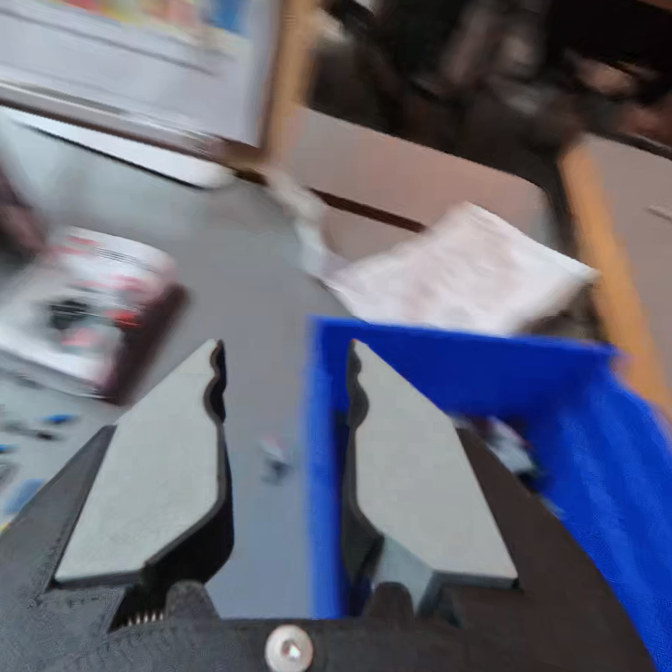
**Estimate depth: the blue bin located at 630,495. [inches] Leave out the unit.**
10.2

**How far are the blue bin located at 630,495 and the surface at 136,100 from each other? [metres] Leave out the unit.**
0.461

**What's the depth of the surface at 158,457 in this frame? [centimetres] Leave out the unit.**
7.7

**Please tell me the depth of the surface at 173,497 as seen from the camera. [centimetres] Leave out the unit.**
6.8

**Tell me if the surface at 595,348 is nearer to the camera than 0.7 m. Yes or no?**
yes

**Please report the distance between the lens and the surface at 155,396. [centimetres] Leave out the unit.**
9.6

